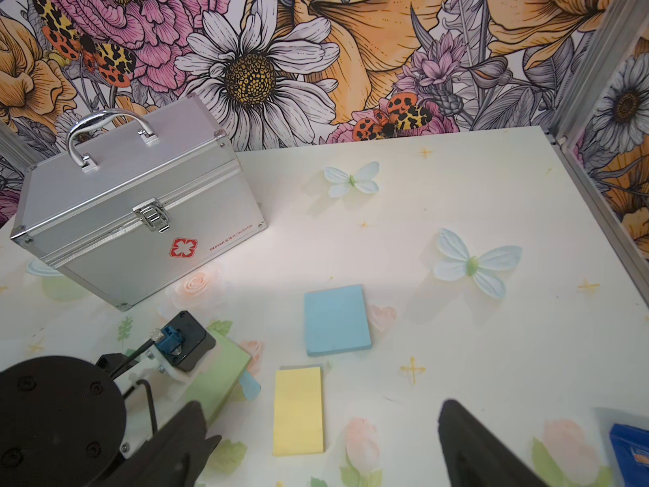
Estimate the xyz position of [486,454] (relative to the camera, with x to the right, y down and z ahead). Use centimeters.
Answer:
(4.1, 5.0, 6.7)

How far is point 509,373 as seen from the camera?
0.29m

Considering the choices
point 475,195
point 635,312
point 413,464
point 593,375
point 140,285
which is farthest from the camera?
point 475,195

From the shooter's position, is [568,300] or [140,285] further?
[140,285]

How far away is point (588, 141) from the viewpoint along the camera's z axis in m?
0.50

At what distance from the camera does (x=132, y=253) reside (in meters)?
0.37

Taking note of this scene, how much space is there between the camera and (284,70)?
508 millimetres

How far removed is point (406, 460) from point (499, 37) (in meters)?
0.57

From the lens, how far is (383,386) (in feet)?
0.98

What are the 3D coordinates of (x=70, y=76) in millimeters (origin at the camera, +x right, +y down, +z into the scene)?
(-503, -308, 546)

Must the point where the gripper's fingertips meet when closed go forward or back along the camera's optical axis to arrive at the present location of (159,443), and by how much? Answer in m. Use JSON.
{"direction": "back", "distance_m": 0.023}

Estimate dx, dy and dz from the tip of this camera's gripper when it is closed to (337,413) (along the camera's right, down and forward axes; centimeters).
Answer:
(1.5, 11.9, 19.8)

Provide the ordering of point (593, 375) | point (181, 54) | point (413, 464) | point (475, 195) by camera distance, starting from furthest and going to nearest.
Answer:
point (181, 54) > point (475, 195) > point (593, 375) > point (413, 464)

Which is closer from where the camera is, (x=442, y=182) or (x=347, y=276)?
(x=347, y=276)

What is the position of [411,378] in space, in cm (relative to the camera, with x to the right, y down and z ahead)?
(9.7, 14.1, 30.1)

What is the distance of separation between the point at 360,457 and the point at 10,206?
93.1cm

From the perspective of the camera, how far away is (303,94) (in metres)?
0.53

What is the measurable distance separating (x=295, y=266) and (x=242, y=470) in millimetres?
237

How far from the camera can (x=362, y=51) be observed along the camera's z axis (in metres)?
0.48

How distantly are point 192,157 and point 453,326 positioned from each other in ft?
1.23

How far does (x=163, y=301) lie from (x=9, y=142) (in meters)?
0.63

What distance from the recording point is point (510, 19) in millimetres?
433

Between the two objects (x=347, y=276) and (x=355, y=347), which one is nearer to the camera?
(x=355, y=347)

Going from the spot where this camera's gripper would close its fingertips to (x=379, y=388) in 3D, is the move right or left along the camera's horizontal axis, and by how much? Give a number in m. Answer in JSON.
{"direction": "right", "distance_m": 0.061}

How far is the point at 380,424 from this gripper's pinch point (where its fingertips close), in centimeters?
23.0

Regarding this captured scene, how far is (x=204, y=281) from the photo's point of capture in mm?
421

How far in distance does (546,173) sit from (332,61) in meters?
0.40
